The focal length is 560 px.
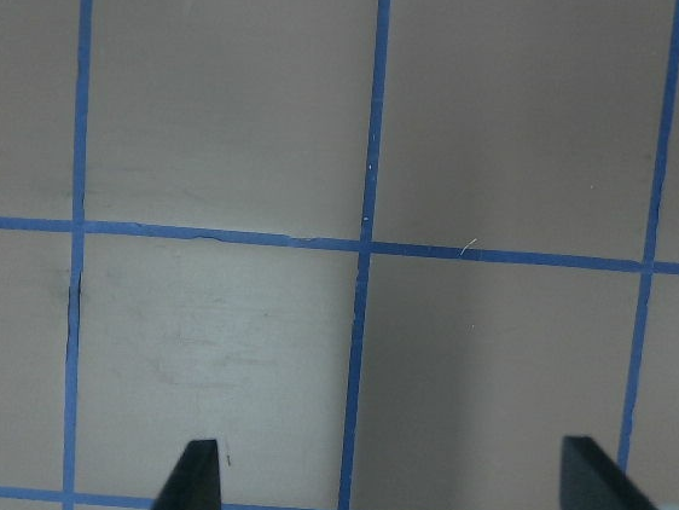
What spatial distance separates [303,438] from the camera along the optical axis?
19.26 inches

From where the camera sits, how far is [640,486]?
0.494 m

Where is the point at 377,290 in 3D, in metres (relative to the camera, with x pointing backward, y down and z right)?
(-0.476, 0.030, 0.032)

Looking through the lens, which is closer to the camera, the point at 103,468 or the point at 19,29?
the point at 19,29

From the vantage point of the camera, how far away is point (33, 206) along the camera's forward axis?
469mm

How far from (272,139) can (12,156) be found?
0.710 ft

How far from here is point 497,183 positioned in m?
0.468

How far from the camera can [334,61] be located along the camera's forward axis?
458 mm

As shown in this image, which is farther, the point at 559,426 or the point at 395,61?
the point at 559,426

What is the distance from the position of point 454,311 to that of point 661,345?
0.183m

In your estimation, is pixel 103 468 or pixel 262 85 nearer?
pixel 262 85

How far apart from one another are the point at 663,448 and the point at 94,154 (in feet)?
1.811

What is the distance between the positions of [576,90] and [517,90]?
49mm

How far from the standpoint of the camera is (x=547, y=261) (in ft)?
1.556

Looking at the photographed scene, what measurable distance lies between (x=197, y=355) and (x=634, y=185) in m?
0.399

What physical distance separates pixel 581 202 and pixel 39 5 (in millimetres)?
477

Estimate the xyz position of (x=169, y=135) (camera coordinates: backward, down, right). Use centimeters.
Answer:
(-46.4, -9.9, -14.1)

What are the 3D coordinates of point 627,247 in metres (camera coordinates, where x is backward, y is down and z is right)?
(-0.473, -0.007, 0.245)

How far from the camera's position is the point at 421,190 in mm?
468

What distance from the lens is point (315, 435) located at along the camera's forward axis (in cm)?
48.9

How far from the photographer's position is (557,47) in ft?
1.499
